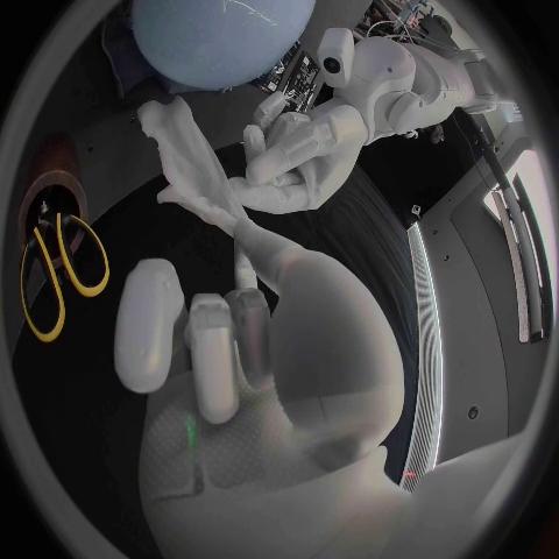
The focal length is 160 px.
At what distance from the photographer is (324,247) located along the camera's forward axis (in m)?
0.822

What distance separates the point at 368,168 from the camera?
6.192ft

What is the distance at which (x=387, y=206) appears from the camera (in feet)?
5.942

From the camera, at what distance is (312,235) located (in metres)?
0.814

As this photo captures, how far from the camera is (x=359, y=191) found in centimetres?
142.4

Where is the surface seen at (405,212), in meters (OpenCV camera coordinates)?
(2.144, -0.871, 1.954)

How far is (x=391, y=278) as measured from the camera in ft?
3.593

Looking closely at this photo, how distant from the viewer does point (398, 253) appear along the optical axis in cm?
138.1

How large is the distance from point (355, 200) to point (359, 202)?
0.067m

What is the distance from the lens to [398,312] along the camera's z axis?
3.197 feet

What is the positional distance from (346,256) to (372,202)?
3.596ft

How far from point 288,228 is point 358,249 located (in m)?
0.554

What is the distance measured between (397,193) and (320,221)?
2097mm

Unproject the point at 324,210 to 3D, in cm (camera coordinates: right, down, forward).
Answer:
(32.3, -36.0, 95.8)

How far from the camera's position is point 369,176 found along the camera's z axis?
6.388 ft

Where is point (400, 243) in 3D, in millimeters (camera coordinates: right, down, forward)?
(1507, -337, 1520)

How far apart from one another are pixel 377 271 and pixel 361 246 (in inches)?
7.87

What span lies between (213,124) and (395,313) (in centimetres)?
131.8
